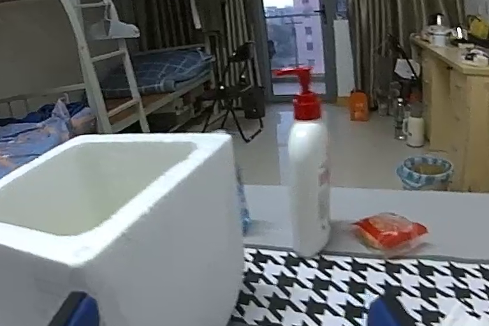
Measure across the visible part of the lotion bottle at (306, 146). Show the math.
Physical span: about 19.6 cm
Edge pixels: (299, 67), (316, 253)
Apparent span = sqrt((316 - 299)^2 + (253 - 67)^2) = 187 px
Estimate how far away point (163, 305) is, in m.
0.230
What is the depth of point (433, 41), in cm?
228.1
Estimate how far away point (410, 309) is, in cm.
32.3
